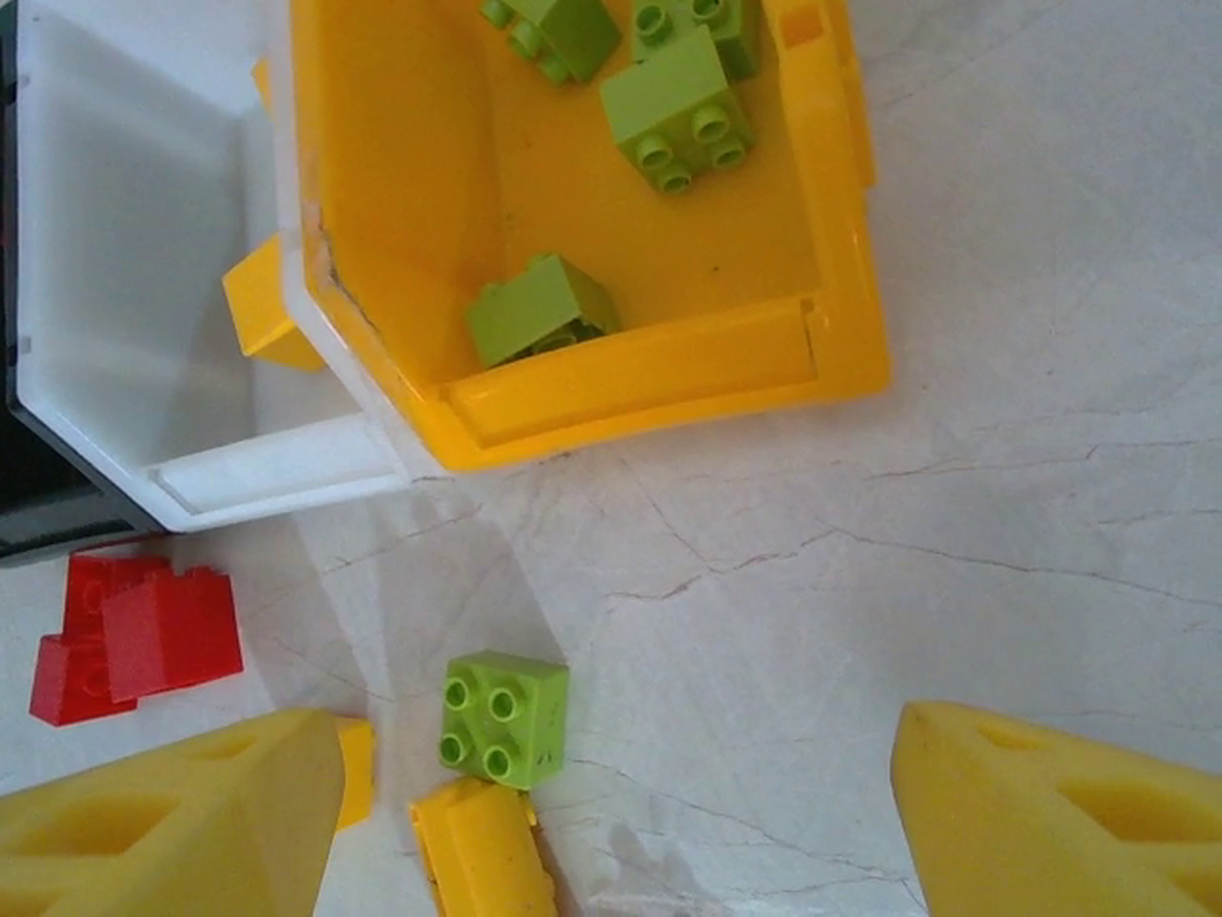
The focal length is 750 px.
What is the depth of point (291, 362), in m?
0.266
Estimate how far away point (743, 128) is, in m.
0.198
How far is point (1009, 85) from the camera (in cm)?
18.6
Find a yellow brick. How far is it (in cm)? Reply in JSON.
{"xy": [482, 856], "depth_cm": 20.4}
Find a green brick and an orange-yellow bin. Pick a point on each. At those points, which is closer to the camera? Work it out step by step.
Green brick: at (505, 719), depth ≈ 20.6 cm
Orange-yellow bin: at (650, 373), depth ≈ 17.8 cm
Comparison: 17.8 < 20.6
Closer to the camera: orange-yellow bin
